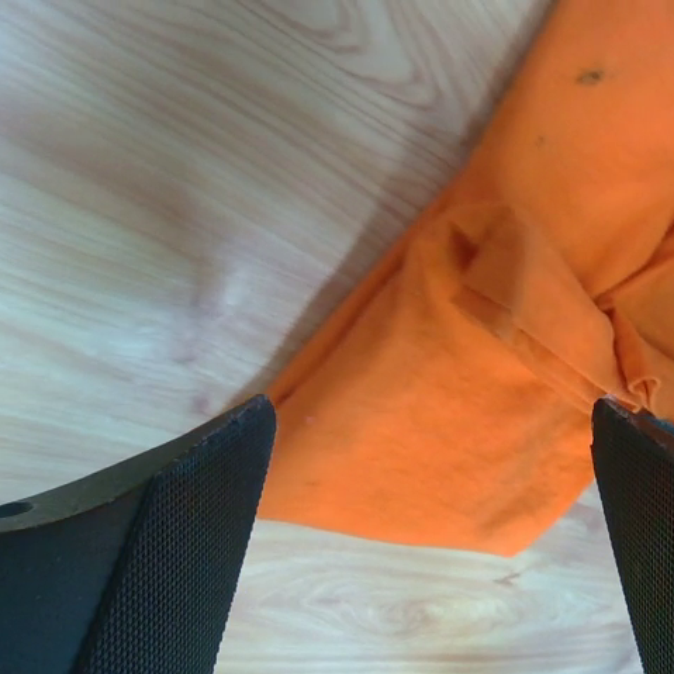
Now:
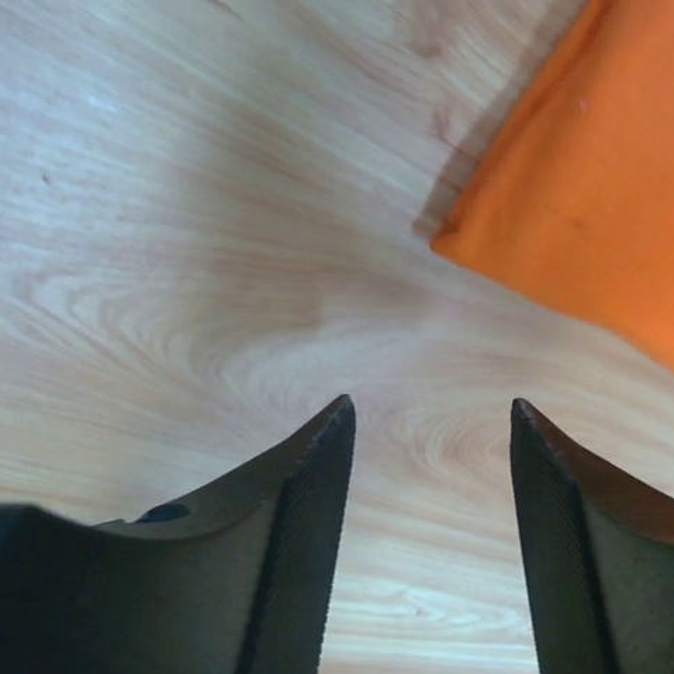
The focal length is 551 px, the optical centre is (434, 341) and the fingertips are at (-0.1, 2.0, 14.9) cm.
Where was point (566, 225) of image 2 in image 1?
[302, 485]
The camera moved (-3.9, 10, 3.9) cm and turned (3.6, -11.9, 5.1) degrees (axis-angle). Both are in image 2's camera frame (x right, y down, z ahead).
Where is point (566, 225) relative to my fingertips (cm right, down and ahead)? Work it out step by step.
In image 1: (302, 485)
Lens distortion: small
With the camera's turn undone = (302, 485) rotated by (-3.6, 11.9, -5.1) degrees = (432, 525)
Disparity in y = 525 - 225 = 300 px
Pixels from centre = 525 - 341 = 184 px
Depth = (focal length × move down - pixels from centre × move ahead) / disparity = (551 × 10 - 184 × 3.9) / 300 = (5510 - 717.6) / 300 = 4792.4 / 300 = 16.0 cm
Right of the camera = (x - centre x) × depth / focal length = (566 - 434) × 16.0 / 551 = 3.8 cm
Down from the camera = (y - centre y) × depth / focal length = (225 - 341) × 16.0 / 551 = -3.4 cm
Offset = (right, down, depth) - fingertips = (3.8, -3.4, 16.0) - (-0.1, 2.0, 14.9) = (3.9, -5.4, 1.1) cm
Is that point where the fingertips would close? no
